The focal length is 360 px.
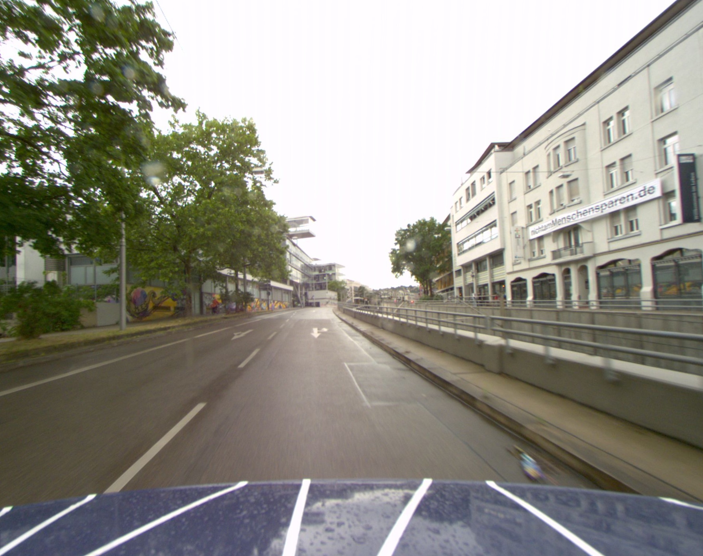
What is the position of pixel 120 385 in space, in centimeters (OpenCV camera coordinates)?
(-490, 226, 688)

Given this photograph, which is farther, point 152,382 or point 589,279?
point 589,279

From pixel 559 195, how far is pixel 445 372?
32.0 m

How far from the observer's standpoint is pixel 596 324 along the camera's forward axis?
50.6 feet

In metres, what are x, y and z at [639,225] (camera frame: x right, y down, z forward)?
(19.44, -3.49, 27.71)

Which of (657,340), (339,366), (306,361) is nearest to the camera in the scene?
(339,366)

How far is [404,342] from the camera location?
40.6ft

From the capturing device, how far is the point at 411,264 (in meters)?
81.6

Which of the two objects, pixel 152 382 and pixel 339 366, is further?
pixel 339 366

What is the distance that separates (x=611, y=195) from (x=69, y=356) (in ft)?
114

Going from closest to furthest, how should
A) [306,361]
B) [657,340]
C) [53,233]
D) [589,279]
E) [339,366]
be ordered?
1. [339,366]
2. [306,361]
3. [53,233]
4. [657,340]
5. [589,279]

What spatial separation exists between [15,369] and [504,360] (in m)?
11.1

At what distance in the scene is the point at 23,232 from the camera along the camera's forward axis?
10.2 meters

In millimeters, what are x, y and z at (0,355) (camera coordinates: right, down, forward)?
(-9588, 2108, 8501)

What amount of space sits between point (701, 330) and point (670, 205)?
59.4 ft

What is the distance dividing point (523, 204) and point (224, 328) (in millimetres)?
33353

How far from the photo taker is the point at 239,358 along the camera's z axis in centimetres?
1011

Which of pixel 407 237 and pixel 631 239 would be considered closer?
pixel 631 239

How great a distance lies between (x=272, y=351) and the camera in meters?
11.4

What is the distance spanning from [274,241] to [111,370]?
2799 cm

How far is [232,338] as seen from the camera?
15.4 metres

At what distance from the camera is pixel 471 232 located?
52.8 metres

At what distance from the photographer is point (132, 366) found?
886cm
